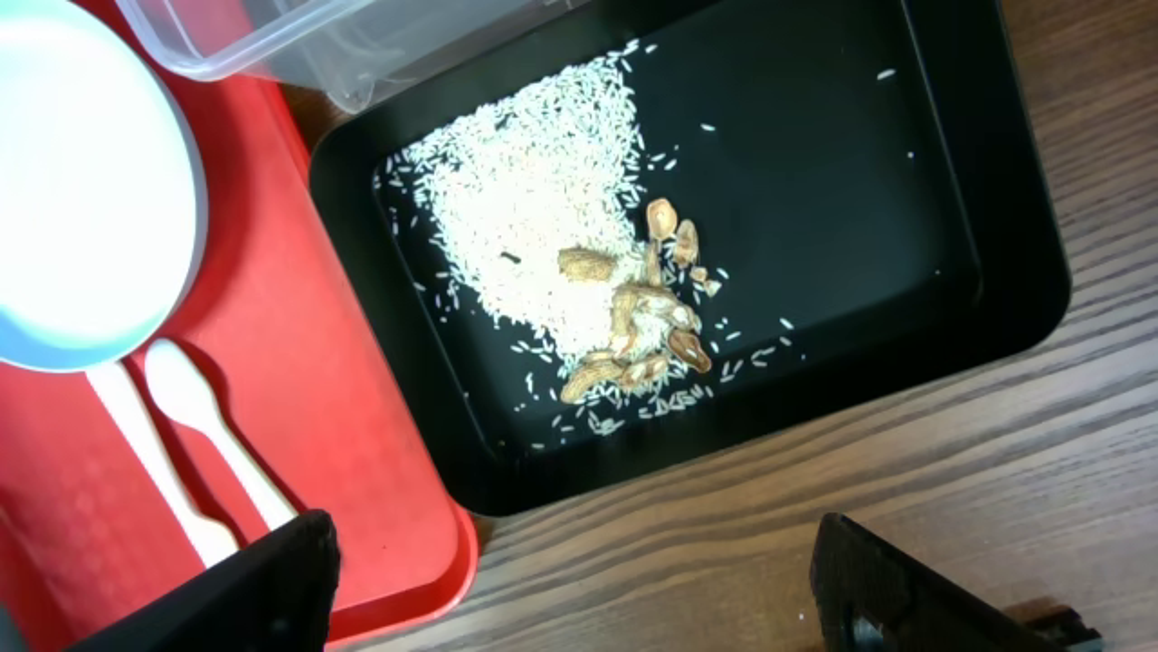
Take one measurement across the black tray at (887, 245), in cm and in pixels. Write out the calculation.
Actual size ≈ 27.0 cm
Edge pixels: (368, 319), (1020, 106)
Size in pixels = √((1020 − 368)² + (319 − 106)²) = 686 px
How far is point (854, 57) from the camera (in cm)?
24.5
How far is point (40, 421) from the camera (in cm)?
33.3
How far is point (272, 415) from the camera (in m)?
0.314
